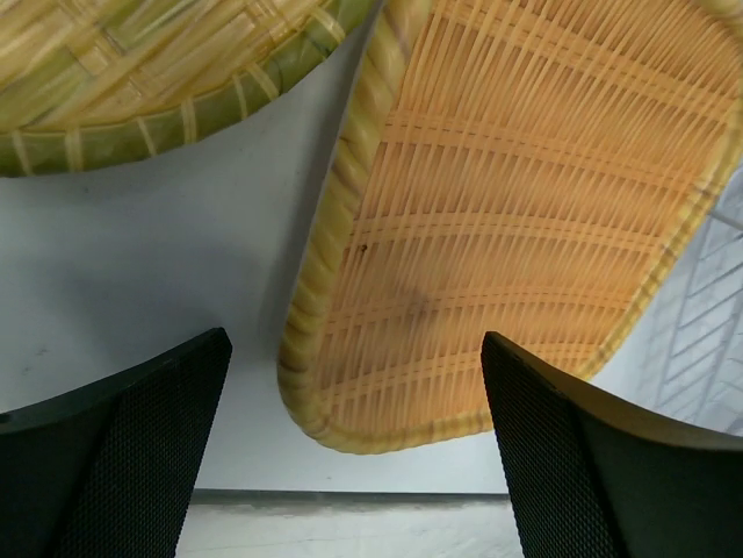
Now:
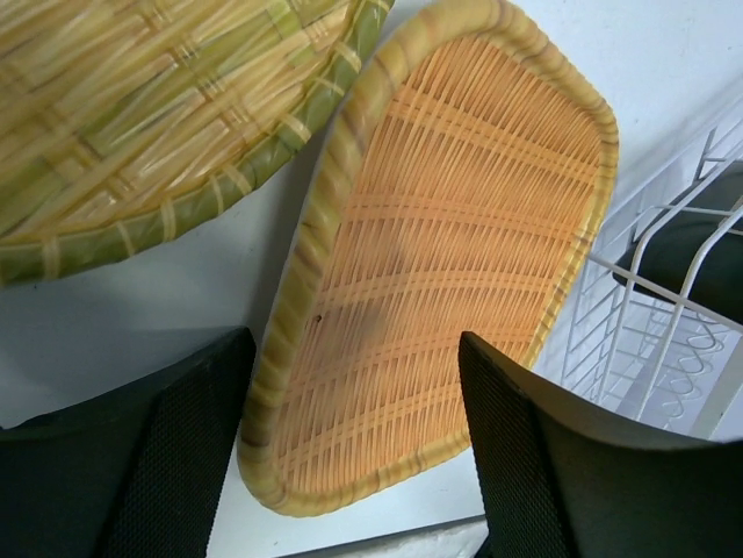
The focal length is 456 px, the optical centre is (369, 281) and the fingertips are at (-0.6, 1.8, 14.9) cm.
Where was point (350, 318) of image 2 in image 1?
[404, 254]
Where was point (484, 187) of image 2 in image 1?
[574, 119]
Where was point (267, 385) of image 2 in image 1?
[304, 310]
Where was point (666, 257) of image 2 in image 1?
out of view
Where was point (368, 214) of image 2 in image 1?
[423, 137]
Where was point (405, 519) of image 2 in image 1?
[471, 481]
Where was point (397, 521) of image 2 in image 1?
[462, 482]
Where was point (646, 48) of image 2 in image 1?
out of view
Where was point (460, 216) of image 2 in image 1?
[542, 153]
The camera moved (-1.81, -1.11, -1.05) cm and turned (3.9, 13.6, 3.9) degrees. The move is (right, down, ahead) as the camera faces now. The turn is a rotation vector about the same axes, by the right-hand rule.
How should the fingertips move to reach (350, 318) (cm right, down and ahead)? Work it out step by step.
In image 1: (404, 254)
Lens distortion: small
With the camera's turn undone = (404, 254) rotated by (-3.9, -13.6, -3.9) degrees = (294, 286)
Shift in x = 294 - 350 = -56 px
Pixels from centre = 294 - 369 = -75 px
Depth = (focal length * move right - pixels from centre * move ahead) / shift = (456 * (-1.81) - (-75) * (-1.05)) / (-56) = (-825.36 - 78.75) / (-56) = -904.11 / (-56) = 16.1 cm
Right of the camera = (x - centre x) * depth / focal length = (350 - 369) * 16.1 / 456 = -0.7 cm
Down from the camera = (y - centre y) * depth / focal length = (318 - 281) * 16.1 / 456 = 1.3 cm
Offset = (right, down, depth) - fingertips = (-0.7, 1.3, 16.1) - (-0.6, 1.8, 14.9) = (-0.1, -0.5, 1.2) cm
Between the fingers? maybe
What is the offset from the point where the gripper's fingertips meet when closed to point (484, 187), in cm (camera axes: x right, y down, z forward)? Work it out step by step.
In image 1: (574, 119)
Lens distortion: small
With the camera's turn undone = (574, 119) rotated by (-3.9, -13.6, -3.9) degrees = (442, 154)
Shift in x = 442 - 484 = -42 px
Pixels from centre = 442 - 369 = 73 px
Depth = (focal length * move right - pixels from centre * move ahead) / shift = (456 * (-1.81) - 73 * (-1.05)) / (-42) = (-825.36 - (-76.65)) / (-42) = -748.71 / (-42) = 17.8 cm
Right of the camera = (x - centre x) * depth / focal length = (484 - 369) * 17.8 / 456 = 4.5 cm
Down from the camera = (y - centre y) * depth / focal length = (187 - 281) * 17.8 / 456 = -3.7 cm
Offset = (right, down, depth) - fingertips = (4.5, -3.7, 17.8) - (-0.6, 1.8, 14.9) = (5.1, -5.5, 2.9) cm
Between the fingers? no
